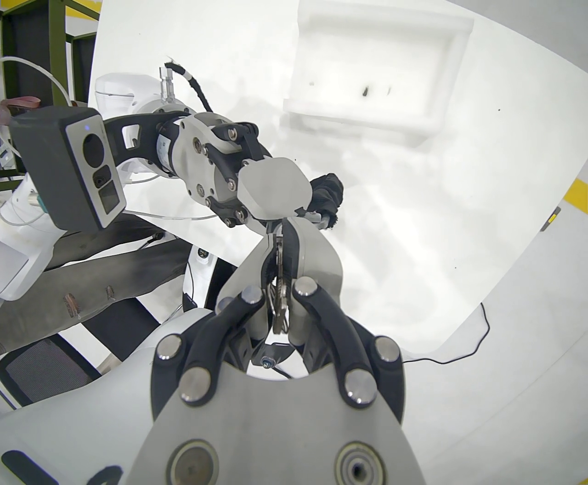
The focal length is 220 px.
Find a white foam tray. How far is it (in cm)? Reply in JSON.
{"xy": [377, 78], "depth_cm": 34.2}
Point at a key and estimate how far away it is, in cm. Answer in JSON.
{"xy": [278, 270], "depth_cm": 11.6}
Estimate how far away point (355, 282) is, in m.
0.472
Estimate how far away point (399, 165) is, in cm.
38.2
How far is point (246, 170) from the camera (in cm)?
14.5
